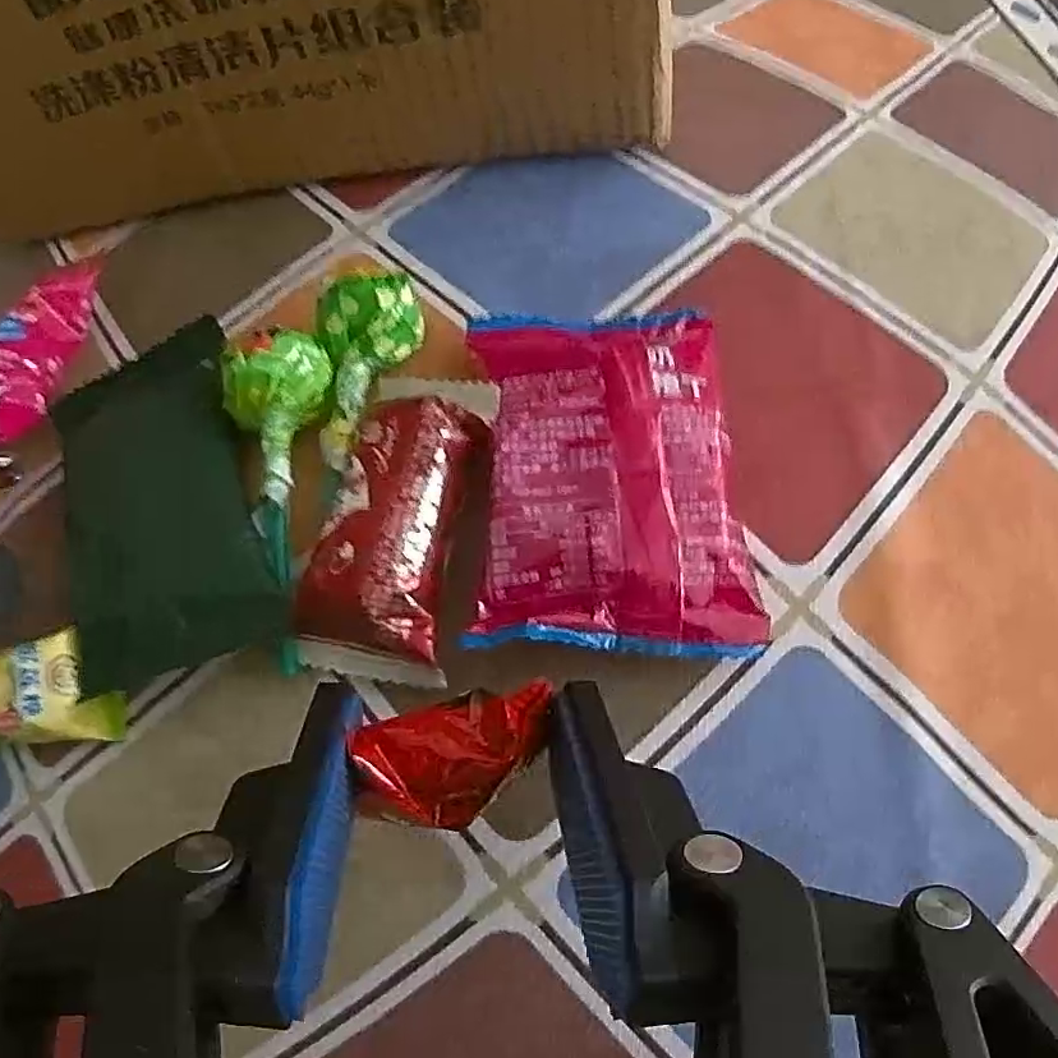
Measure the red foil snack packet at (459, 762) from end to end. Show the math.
True size ≈ 2.6 cm
Opposite edges: (369, 790), (543, 737)
Apparent size = √((543 - 369)² + (790 - 737)²) = 182 px
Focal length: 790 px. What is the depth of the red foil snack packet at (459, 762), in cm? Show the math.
Distance from the camera = focal length · true size / apparent size = 790 · 2.6 / 182 = 11.3 cm
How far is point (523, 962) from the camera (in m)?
0.118
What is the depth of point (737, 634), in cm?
13.1
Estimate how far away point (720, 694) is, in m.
0.135
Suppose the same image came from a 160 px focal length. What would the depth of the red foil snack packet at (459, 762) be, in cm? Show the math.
Distance from the camera = focal length · true size / apparent size = 160 · 2.6 / 182 = 2.3 cm
